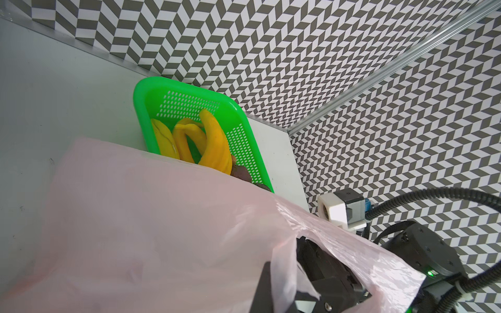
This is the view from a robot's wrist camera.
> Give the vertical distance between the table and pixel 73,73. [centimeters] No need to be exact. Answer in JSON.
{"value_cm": 0}
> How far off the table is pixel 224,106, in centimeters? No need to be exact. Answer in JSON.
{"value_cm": 9}
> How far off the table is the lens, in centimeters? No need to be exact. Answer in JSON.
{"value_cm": 39}
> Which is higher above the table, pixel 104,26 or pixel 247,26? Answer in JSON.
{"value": "pixel 247,26"}
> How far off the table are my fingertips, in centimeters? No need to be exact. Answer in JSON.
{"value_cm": 31}
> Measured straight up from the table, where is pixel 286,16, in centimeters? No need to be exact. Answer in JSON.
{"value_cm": 31}
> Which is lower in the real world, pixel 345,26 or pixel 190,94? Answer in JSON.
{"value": "pixel 190,94"}
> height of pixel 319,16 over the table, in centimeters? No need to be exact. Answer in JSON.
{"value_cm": 36}
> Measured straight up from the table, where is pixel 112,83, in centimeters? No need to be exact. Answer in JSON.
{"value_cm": 0}
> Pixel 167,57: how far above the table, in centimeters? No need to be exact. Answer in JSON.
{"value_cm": 6}
